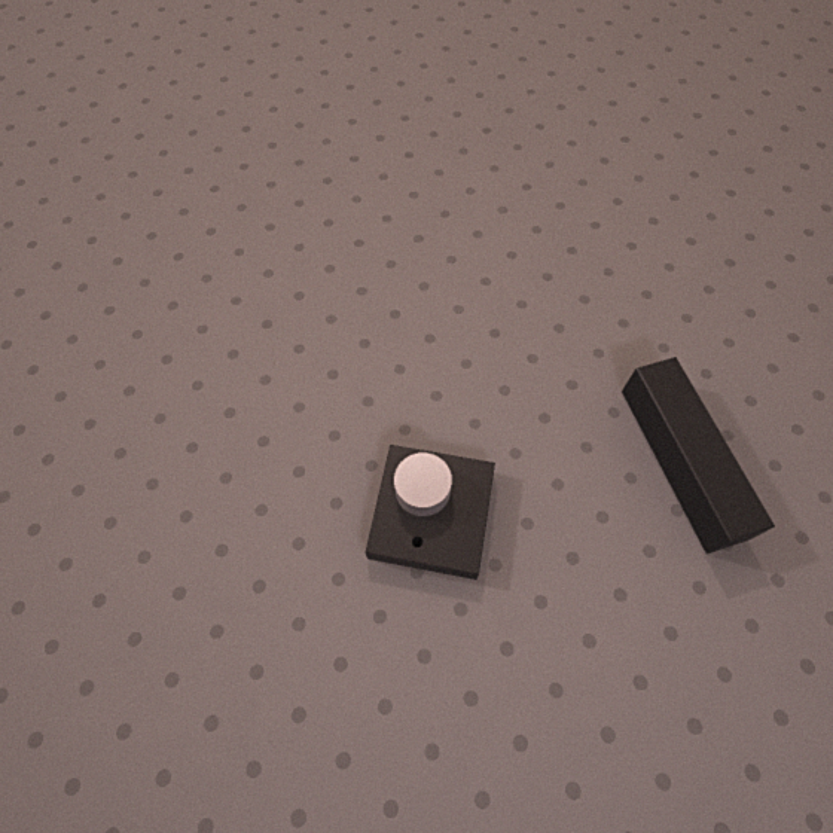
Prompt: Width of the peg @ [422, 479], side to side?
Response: around 2.9 cm

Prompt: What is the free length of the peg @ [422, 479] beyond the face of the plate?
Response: around 1.5 cm

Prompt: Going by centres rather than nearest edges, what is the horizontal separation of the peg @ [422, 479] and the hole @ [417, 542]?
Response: around 2.8 cm

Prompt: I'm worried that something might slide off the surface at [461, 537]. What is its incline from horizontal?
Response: around 0 degrees

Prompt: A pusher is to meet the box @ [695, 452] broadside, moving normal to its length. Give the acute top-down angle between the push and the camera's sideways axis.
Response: around 16 degrees

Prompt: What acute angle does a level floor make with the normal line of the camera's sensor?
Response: around 64 degrees

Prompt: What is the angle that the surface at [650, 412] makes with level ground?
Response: around 89 degrees

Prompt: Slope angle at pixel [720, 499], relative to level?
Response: around 1 degree

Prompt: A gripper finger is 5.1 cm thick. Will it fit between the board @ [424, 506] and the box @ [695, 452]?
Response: yes

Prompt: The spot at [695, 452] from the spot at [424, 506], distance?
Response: around 14.1 cm

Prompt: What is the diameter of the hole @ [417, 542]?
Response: around 0.6 cm

